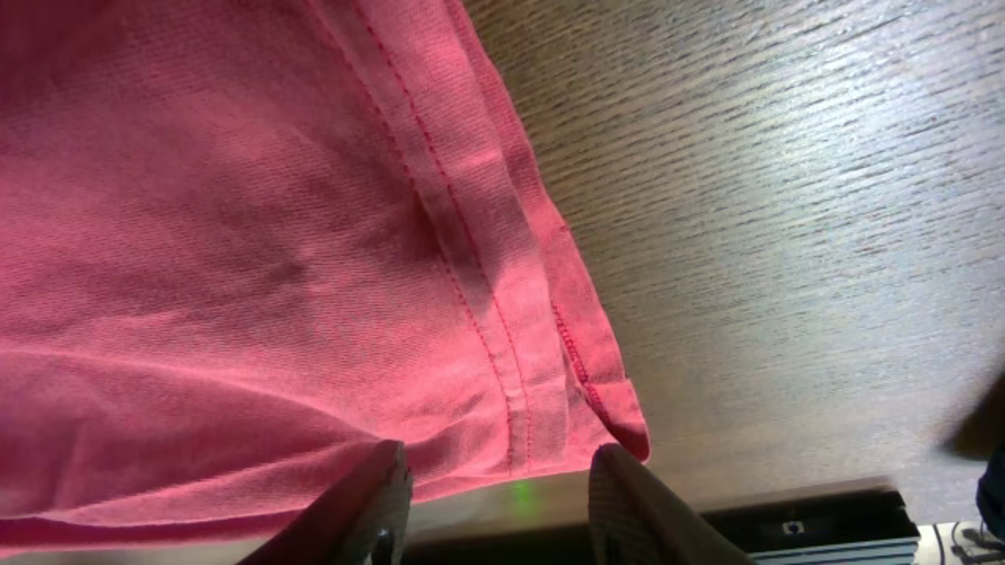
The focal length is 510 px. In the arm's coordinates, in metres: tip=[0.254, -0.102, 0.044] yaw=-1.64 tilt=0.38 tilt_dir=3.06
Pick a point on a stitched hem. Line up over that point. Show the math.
Stitched hem: at (518, 339)
Going straight down, the gripper lands at: (499, 327)
Error right in the picture ≈ 0.004 m
Error up in the picture ≈ -0.007 m
Picture right, in the arm's axes = (cos(yaw), sin(yaw)) = (cos(-1.64), sin(-1.64)) = (-0.069, -0.998)
Picture up, in the arm's axes = (-sin(yaw), cos(yaw)) = (0.998, -0.069)
Move = error right * picture right + error up * picture up = 0.004 * (-0.069, -0.998) + (-0.007) * (0.998, -0.069) = (-0.007, -0.004) m
Goal = tip + move = (0.254, -0.102) + (-0.007, -0.004) = (0.247, -0.106) m
Length of the move = sqrt((-0.007)^2 + (-0.004)^2) = 0.008 m
Lined up to begin with (within 0.02 m)? 0.008 < 0.02, so yes
